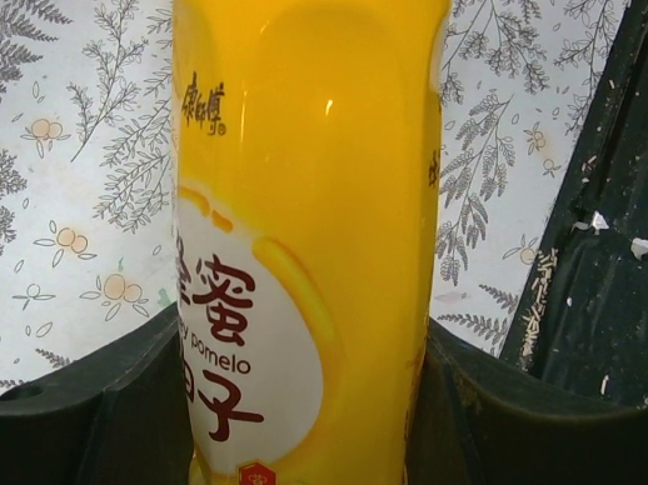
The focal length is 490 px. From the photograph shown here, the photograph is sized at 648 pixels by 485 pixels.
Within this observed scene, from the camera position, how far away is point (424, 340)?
0.100 m

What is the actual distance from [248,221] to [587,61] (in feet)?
0.900

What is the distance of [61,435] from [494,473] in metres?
0.056

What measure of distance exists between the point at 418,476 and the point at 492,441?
0.046 metres

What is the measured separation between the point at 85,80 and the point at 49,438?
0.826 feet

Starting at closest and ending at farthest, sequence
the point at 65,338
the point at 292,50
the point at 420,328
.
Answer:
the point at 292,50 < the point at 420,328 < the point at 65,338

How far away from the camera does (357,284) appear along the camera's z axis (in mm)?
84

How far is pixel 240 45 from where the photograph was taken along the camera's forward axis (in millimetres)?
76

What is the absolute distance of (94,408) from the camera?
0.066 metres

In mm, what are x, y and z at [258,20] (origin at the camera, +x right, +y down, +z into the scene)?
(-10, -34, 74)

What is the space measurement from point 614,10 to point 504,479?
0.310 m

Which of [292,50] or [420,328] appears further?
[420,328]

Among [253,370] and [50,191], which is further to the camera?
[50,191]

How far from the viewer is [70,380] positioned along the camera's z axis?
0.078 m

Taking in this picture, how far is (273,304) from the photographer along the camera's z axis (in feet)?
0.271

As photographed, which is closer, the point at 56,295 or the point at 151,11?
the point at 56,295

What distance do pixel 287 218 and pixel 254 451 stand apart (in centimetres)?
4.5

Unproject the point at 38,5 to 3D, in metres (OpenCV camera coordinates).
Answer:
(-0.158, -0.131, 0.262)

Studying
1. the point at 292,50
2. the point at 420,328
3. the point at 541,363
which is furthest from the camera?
the point at 541,363

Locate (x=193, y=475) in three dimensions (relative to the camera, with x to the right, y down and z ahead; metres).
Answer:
(-0.028, 0.050, 0.104)

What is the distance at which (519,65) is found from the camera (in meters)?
0.277

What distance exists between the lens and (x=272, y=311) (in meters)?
0.083

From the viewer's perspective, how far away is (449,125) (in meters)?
0.270
